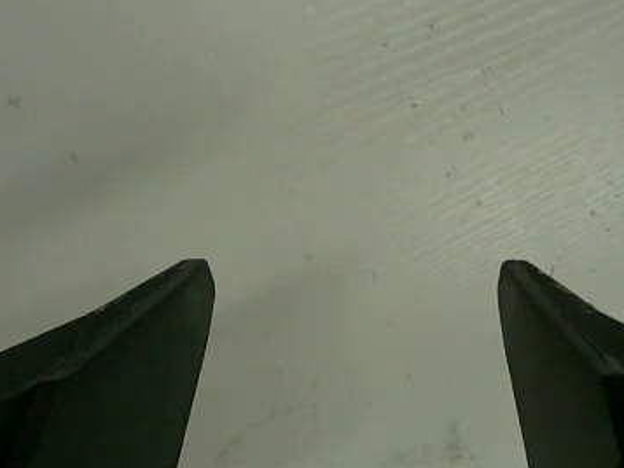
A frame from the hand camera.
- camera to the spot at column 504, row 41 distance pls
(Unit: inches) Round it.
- 9 inches or so.
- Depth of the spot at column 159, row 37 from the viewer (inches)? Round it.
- Approximately 9 inches.
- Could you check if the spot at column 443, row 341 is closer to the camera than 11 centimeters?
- No
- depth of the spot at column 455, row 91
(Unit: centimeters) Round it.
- The spot at column 455, row 91 sits about 24 centimeters away.
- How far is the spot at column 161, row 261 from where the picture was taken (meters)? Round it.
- It's about 0.24 meters away.
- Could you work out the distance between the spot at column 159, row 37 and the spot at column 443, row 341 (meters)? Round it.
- About 0.15 meters apart.
